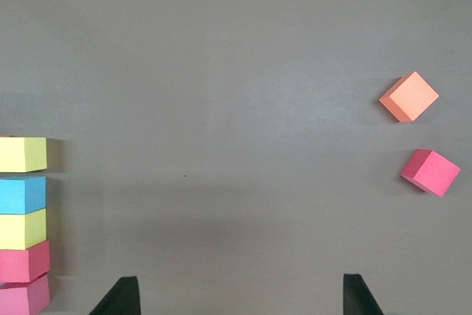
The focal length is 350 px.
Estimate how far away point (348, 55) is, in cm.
64.5
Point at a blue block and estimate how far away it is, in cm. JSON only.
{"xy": [15, 194], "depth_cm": 60.2}
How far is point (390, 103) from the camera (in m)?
0.62
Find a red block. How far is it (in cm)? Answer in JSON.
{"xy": [15, 265], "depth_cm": 61.0}
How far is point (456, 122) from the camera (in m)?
0.65
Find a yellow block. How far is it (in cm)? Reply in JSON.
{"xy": [13, 232], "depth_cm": 60.4}
